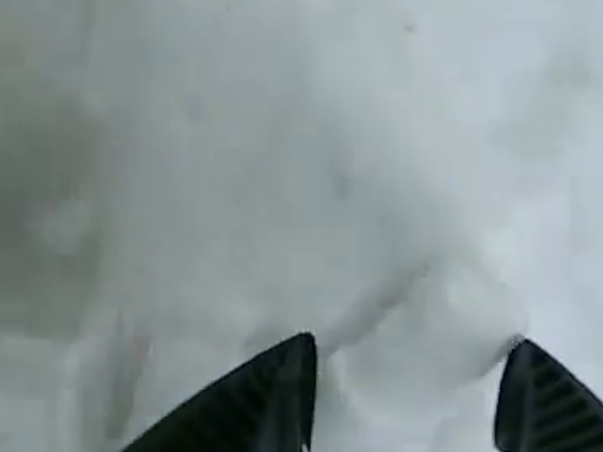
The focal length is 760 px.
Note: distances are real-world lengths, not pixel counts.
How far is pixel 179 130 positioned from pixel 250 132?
0.01m

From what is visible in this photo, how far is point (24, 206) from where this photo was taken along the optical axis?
0.13m

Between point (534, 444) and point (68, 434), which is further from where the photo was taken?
point (68, 434)

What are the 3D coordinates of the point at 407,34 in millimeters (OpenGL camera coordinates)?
(16, 28, -115)

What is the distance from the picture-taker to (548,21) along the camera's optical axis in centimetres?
11.1

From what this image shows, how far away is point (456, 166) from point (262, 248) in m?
0.04

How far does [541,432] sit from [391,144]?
0.164ft

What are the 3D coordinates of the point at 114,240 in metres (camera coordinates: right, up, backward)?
(-0.032, -0.003, -0.134)

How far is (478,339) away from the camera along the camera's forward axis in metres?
0.13

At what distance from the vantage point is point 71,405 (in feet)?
0.48

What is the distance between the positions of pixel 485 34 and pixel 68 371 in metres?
0.10

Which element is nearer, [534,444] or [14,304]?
[534,444]

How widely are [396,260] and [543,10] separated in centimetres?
4.5

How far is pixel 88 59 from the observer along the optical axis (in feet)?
0.40

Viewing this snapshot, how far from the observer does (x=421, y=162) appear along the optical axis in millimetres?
122

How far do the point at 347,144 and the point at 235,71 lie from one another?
20 millimetres

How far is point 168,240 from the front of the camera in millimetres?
133

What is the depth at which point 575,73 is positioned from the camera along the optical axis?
0.373 feet

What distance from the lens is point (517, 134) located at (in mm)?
118

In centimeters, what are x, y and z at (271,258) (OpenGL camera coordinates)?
(-0.5, -0.6, -13.2)
